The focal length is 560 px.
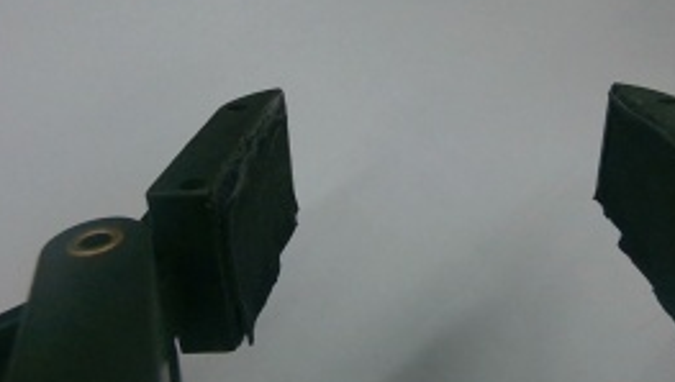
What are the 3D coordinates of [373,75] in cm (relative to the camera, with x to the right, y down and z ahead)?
(1.4, -4.3, 20.5)

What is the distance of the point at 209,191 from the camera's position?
7.5 cm

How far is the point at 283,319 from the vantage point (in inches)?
5.70

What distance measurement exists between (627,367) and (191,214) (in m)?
0.110

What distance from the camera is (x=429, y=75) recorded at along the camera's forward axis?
0.666ft

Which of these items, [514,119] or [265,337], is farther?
[514,119]

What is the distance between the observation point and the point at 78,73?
21.9 cm

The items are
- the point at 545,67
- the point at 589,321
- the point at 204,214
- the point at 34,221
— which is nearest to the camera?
the point at 204,214

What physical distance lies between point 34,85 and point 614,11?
0.761 feet

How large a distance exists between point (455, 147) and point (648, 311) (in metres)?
0.074

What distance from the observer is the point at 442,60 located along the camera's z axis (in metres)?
0.209

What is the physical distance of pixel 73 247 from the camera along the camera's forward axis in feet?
0.247

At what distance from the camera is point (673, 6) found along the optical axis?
0.734 feet

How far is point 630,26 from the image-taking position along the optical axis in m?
0.215

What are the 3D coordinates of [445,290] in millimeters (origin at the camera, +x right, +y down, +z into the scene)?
(29, 26, 145)

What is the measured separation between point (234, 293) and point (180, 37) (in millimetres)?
175

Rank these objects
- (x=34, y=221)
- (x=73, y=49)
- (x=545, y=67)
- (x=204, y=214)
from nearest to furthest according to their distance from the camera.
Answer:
(x=204, y=214)
(x=34, y=221)
(x=545, y=67)
(x=73, y=49)

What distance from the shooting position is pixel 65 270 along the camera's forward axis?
0.071 m

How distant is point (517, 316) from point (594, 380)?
23 millimetres

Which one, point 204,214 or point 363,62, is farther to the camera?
point 363,62

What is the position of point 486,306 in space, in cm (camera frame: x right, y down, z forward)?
(3.8, 3.0, 14.1)

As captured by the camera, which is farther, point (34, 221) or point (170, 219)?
point (34, 221)

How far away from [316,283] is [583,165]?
3.58 inches
